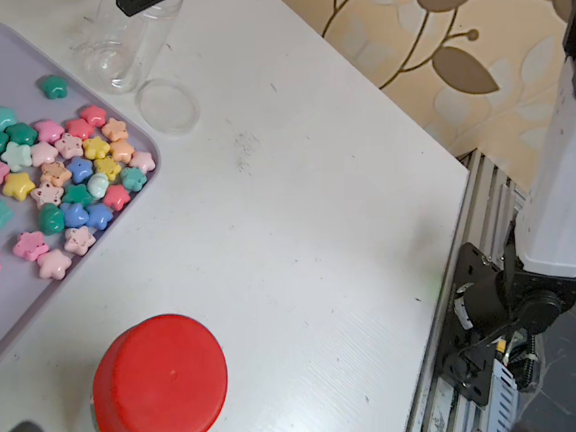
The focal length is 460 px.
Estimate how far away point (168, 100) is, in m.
0.505
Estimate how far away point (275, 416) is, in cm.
39.1
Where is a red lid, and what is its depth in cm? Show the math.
Pixel: (159, 379)
Edge pixels: (111, 345), (207, 430)
Size in pixels = √((207 − 111)² + (430 − 345)²) = 128 px
Real size ≈ 6.5 cm
Distance = focal length × real size / size in pixels = 460 × 6.5 / 128 = 23.4 cm
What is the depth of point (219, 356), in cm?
26.0
